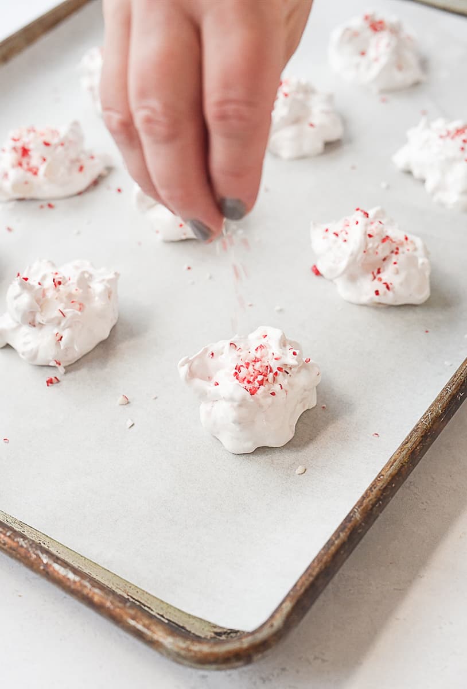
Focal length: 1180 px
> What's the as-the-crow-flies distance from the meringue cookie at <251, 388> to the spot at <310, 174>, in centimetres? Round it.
15 cm
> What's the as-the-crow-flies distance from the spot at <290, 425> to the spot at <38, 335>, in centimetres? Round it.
10 cm
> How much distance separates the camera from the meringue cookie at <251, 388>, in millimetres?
408 mm
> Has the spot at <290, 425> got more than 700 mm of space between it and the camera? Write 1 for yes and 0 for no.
0
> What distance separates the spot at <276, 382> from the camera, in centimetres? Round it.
41 cm
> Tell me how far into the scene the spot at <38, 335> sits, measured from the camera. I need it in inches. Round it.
18 in
